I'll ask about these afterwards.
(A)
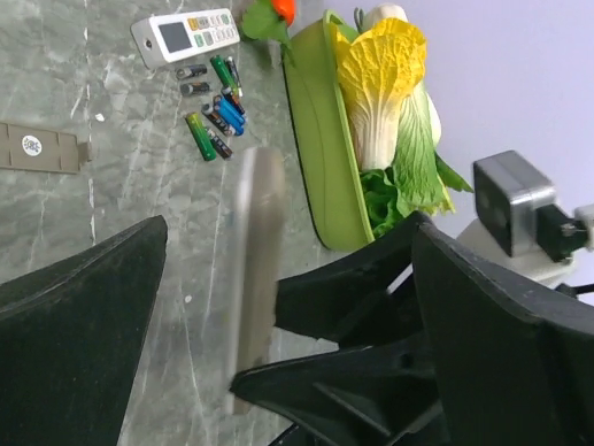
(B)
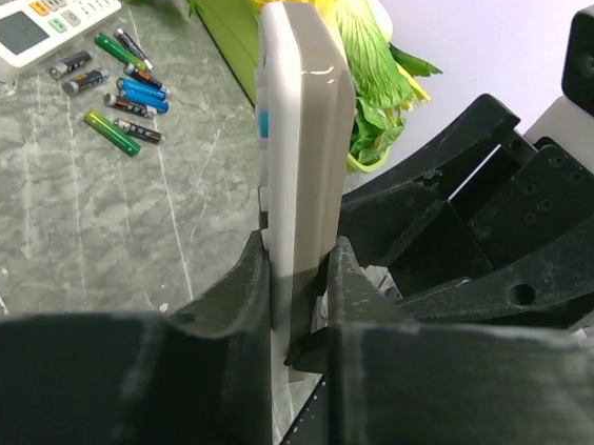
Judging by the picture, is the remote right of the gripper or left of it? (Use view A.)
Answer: Left.
